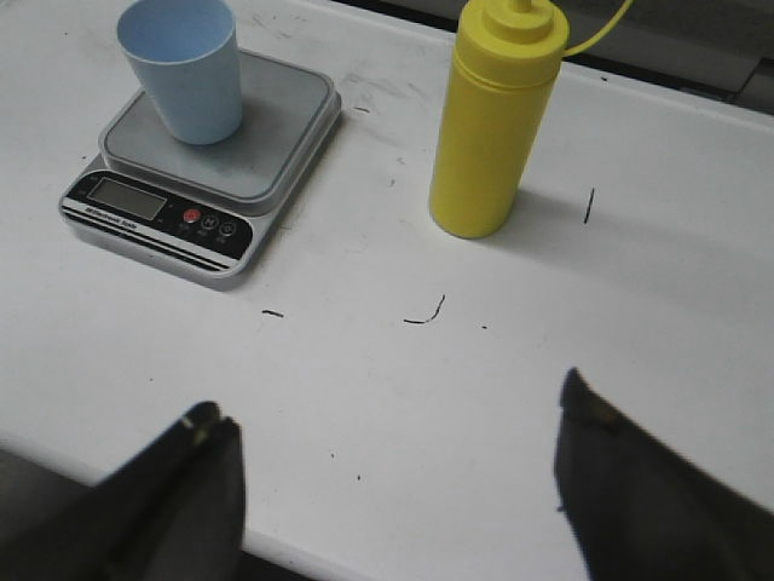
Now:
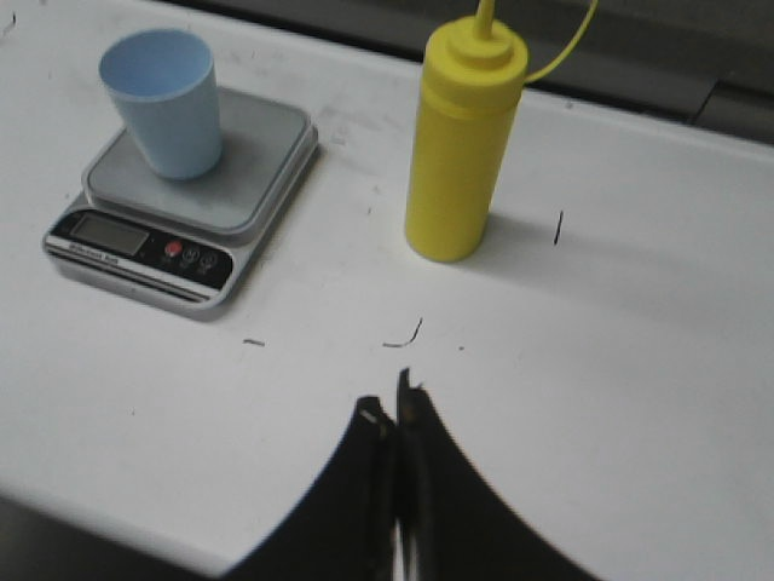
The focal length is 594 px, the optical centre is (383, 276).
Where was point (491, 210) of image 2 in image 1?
[520, 185]
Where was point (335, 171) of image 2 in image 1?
[358, 140]
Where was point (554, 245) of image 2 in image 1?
[584, 224]
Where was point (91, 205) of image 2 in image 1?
[108, 167]
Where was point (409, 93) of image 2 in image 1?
[437, 62]
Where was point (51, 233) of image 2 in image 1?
[67, 195]
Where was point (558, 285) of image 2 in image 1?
[586, 265]
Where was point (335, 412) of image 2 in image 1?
[353, 388]
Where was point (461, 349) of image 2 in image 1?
[484, 328]
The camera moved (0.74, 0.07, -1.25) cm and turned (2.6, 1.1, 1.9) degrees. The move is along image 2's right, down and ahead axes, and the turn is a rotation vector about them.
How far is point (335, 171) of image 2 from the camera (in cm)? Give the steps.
Match in image 1: (358, 140)
Lens distortion: small
Without the rotation = (358, 140) rotated by (-2.6, -1.1, -1.9) degrees = (343, 169)
Disparity in x = 343 - 335 = 8 px, too small to triangulate
Depth: about 52.2 cm
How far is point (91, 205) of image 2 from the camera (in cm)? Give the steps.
Match in image 1: (108, 167)
Lens distortion: small
Without the rotation = (108, 167) rotated by (-2.6, -1.1, -1.9) degrees = (93, 203)
Disparity in x = 93 - 91 = 2 px, too small to triangulate
Depth: about 46.0 cm
